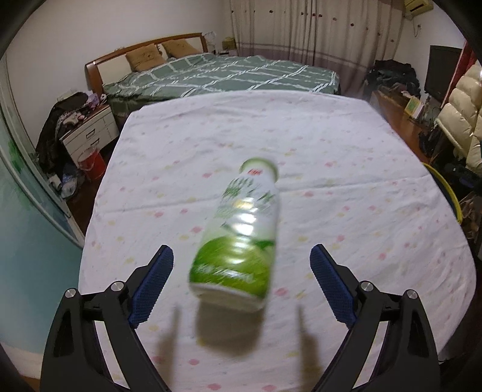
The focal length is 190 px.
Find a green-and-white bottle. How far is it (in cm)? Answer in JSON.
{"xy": [230, 274], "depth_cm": 9.5}
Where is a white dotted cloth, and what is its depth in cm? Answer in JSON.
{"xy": [357, 194], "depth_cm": 20.3}
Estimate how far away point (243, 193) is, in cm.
14.0
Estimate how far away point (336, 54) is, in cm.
188.7
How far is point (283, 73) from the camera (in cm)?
131.4
